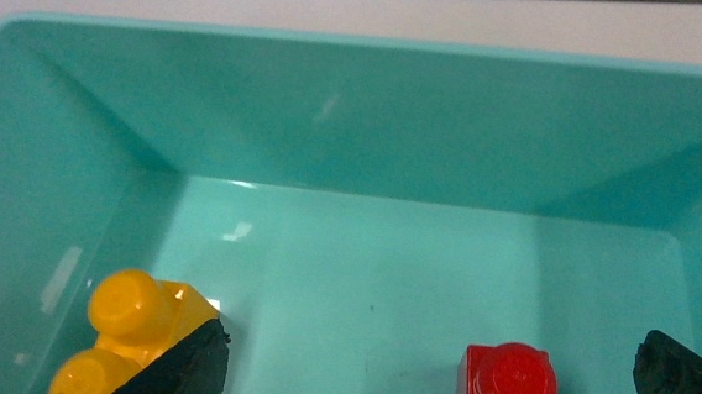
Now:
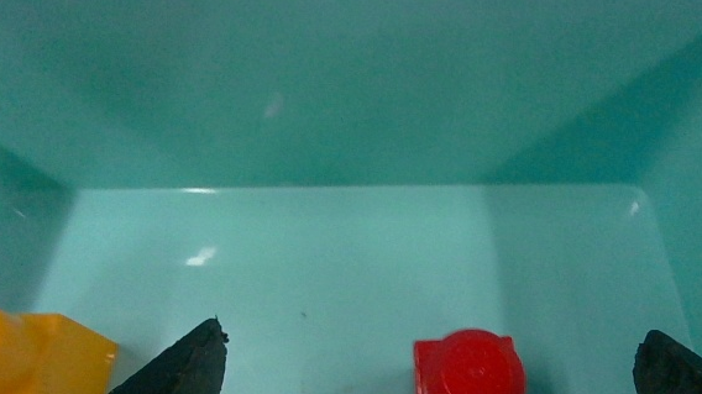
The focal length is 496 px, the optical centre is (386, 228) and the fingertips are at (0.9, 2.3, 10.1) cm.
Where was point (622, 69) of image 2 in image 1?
[669, 143]
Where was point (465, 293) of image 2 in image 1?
[510, 308]
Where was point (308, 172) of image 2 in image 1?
[383, 185]
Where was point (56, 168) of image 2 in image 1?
[173, 155]
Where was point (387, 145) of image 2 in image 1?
[457, 174]
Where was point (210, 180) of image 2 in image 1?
[299, 181]
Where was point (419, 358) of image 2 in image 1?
[472, 359]
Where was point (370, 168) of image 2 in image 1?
[437, 189]
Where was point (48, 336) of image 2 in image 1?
[180, 301]
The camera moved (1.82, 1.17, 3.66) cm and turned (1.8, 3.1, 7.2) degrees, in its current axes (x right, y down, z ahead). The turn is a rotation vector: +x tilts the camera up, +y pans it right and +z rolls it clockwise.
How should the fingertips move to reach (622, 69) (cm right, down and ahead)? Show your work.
Same point in image 1: (669, 143)
Lens distortion: small
With the camera's turn undone = (669, 143) rotated by (-1.8, -3.1, -7.2) degrees = (622, 129)
Disparity in y = 129 - 69 = 60 px
Pixels from centre = 129 - 228 = -99 px
Depth = (focal length * move down - pixels from centre * move ahead) / disparity = (496 * 1.17 - (-99) * 3.66) / 60 = (580.32 - (-362.34)) / 60 = 942.66 / 60 = 15.7 cm
Right of the camera = (x - centre x) * depth / focal length = (622 - 386) * 15.7 / 496 = 7.5 cm
Down from the camera = (y - centre y) * depth / focal length = (69 - 228) * 15.7 / 496 = -5.0 cm
From the fingertips = (right, down, depth) - fingertips = (7.5, -5.0, 15.7) - (0.9, 2.3, 10.1) = (6.6, -7.3, 5.6) cm
Is that point where the fingertips would close? no
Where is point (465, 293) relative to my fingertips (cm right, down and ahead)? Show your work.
Same point in image 1: (510, 308)
Lens distortion: small
With the camera's turn undone = (510, 308) rotated by (-1.8, -3.1, -7.2) degrees = (492, 309)
Disparity in x = 492 - 465 = 27 px
Pixels from centre = 492 - 386 = 106 px
Depth = (focal length * move right - pixels from centre * move ahead) / disparity = (496 * 1.82 - 106 * 3.66) / 27 = (902.72 - 387.96) / 27 = 514.76 / 27 = 19.1 cm
Right of the camera = (x - centre x) * depth / focal length = (465 - 386) * 19.1 / 496 = 3.0 cm
Down from the camera = (y - centre y) * depth / focal length = (293 - 228) * 19.1 / 496 = 2.5 cm
From the fingertips = (right, down, depth) - fingertips = (3.0, 2.5, 19.1) - (0.9, 2.3, 10.1) = (2.1, 0.2, 9.0) cm
Is that point where the fingertips would close? no
